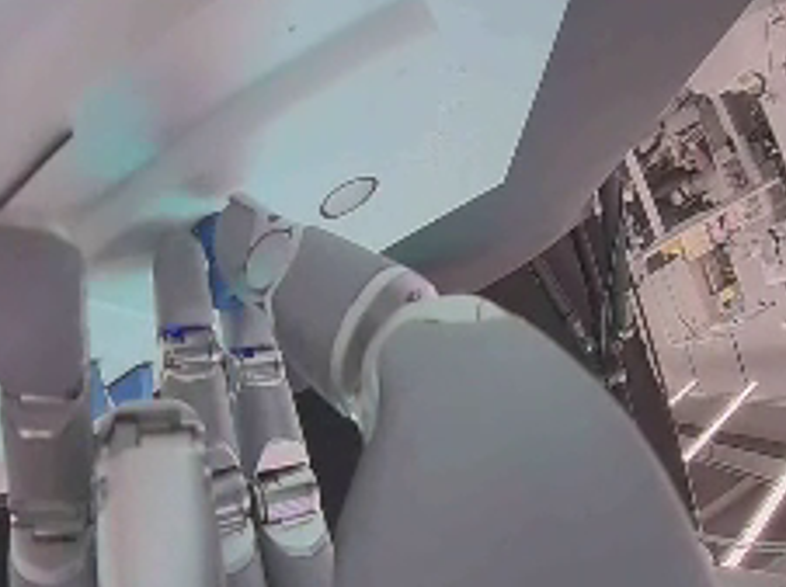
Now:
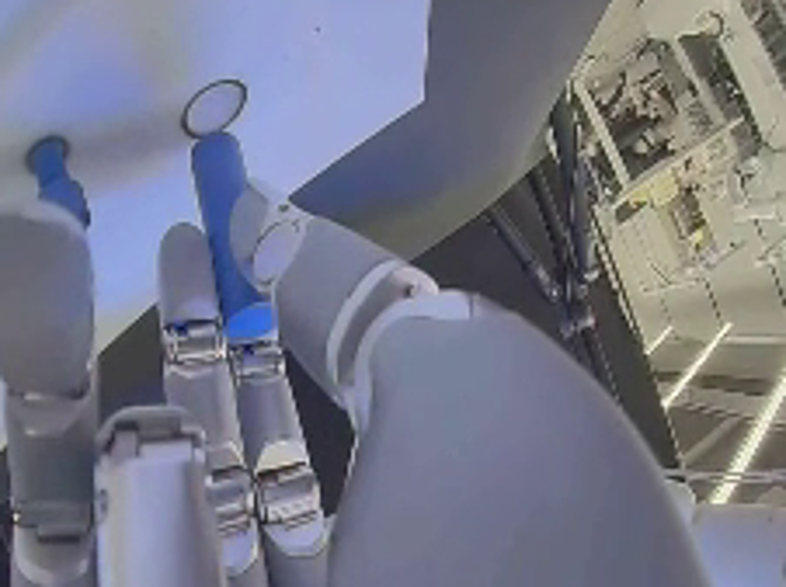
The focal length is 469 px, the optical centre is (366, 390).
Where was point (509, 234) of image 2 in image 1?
[549, 285]
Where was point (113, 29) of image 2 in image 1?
[287, 133]
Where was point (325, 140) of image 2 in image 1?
[417, 214]
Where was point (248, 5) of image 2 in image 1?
[394, 116]
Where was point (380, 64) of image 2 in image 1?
[479, 157]
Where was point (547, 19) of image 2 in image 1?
[620, 115]
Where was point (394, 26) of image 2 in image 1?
[498, 128]
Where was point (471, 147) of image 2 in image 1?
[531, 214]
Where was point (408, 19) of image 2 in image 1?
[510, 123]
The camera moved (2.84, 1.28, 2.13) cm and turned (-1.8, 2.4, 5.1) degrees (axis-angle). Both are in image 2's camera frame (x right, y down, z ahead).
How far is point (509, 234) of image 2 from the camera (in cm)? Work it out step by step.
Match in image 1: (549, 285)
Lens distortion: too large to triangulate
Depth by eye: about 64.9 cm
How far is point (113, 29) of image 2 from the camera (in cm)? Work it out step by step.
Match in image 1: (287, 133)
Lens distortion: too large to triangulate
Depth by eye: about 8.4 cm
